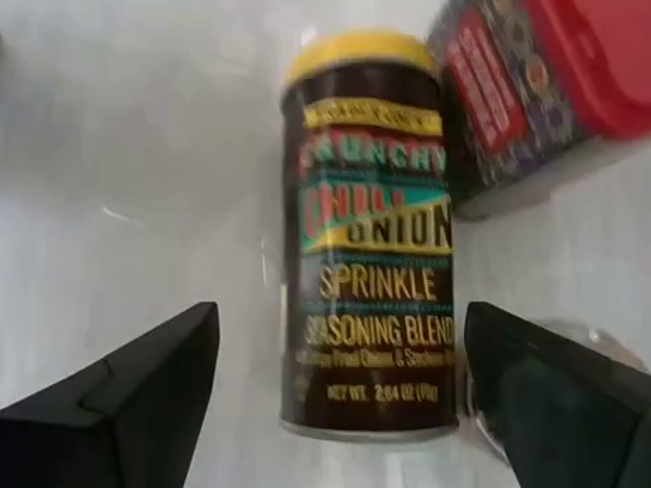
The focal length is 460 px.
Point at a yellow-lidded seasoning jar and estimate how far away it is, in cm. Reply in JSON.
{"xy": [370, 235], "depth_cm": 11.2}
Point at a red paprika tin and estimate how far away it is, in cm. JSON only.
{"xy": [563, 86], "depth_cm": 9.7}
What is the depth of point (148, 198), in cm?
16.1
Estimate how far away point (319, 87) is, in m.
0.12
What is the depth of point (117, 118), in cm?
16.5
